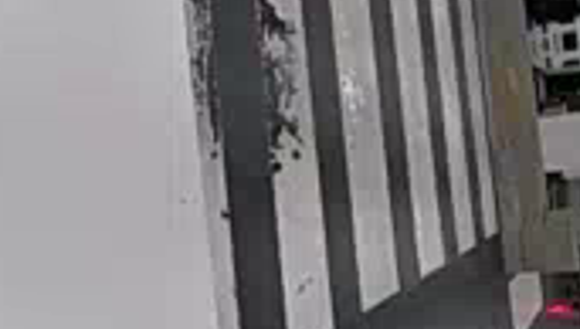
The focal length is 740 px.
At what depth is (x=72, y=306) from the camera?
466mm

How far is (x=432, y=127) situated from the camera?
182.99 inches

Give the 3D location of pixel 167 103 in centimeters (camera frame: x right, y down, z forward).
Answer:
(-10.0, -5.0, 59.1)

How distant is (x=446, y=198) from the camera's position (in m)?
4.76

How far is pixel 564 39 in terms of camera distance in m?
8.77

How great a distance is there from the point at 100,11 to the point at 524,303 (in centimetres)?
707.7

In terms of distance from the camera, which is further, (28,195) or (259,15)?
(259,15)

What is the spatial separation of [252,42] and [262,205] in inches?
21.59

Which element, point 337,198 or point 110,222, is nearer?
point 110,222

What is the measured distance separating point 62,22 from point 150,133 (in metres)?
0.12

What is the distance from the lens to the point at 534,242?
6.56 meters

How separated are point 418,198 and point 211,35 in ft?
7.30

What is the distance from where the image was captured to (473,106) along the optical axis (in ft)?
19.16

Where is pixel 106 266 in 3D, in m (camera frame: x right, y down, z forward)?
(-0.128, 0.071, 0.501)

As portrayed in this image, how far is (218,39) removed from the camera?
2267mm

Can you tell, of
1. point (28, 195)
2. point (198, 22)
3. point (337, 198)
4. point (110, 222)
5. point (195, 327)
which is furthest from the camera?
point (337, 198)

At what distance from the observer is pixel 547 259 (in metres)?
6.48

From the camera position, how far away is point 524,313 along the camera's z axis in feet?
23.06

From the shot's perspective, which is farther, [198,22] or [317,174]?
[317,174]

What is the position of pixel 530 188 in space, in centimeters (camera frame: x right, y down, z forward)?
(222.8, 21.8, 730.1)

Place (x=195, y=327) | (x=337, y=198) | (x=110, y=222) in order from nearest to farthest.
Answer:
(x=110, y=222) < (x=195, y=327) < (x=337, y=198)

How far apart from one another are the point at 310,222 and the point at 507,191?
13.785 ft

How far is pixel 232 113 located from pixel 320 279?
83.8cm
